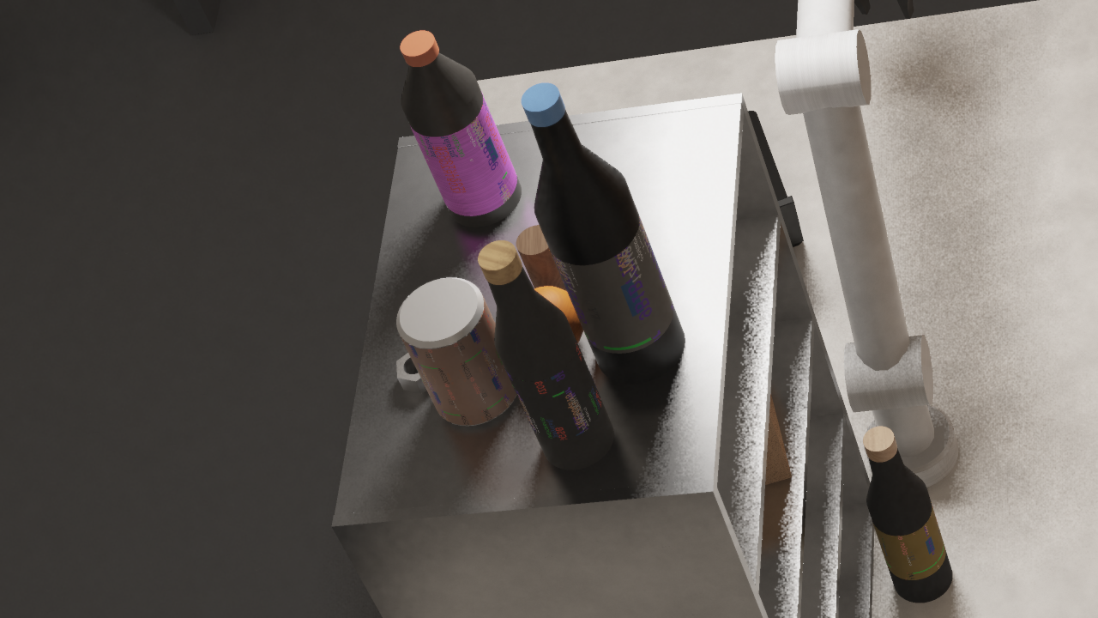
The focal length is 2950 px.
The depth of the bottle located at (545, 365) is 7.5 feet.
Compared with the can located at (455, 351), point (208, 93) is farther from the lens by 8.2 feet.
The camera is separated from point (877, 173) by 10.9 feet.
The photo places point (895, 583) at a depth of 9.6 feet.
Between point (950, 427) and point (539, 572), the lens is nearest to point (539, 572).
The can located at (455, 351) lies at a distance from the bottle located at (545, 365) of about 0.4 feet.
